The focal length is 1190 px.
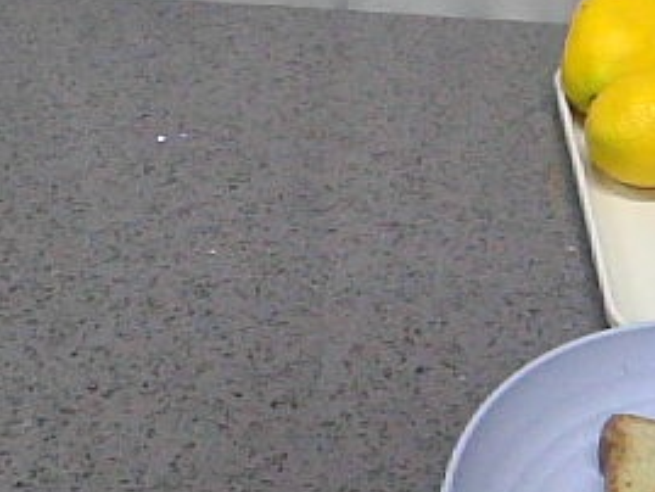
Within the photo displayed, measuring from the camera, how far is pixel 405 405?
0.436m

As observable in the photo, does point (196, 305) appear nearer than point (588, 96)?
Yes

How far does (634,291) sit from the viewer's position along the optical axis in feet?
1.625

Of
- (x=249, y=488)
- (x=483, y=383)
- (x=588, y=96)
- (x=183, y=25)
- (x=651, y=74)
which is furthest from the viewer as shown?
(x=183, y=25)

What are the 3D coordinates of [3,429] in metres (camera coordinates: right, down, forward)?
(-0.111, 0.062, 0.421)

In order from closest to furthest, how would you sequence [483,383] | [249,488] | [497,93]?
1. [249,488]
2. [483,383]
3. [497,93]

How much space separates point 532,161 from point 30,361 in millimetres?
265

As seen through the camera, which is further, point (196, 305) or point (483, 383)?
point (196, 305)

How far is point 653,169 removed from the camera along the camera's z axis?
1.769ft

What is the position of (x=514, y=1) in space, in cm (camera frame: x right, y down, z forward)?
(11.7, -15.3, 73.4)

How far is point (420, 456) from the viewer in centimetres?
41.5

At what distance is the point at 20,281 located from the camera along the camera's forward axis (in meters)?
0.492

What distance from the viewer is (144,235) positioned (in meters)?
0.524

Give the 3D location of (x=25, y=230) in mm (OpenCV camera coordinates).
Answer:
(-131, -7, 524)

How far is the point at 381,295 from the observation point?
491 millimetres

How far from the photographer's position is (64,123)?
23.91 inches

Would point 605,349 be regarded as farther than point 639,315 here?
No

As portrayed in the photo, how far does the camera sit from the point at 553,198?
0.558 metres

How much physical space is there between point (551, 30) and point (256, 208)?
274 millimetres

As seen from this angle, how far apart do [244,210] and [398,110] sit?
5.01 inches

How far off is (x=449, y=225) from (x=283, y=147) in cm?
10.2

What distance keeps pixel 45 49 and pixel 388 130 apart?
211 mm

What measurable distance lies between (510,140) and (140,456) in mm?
277
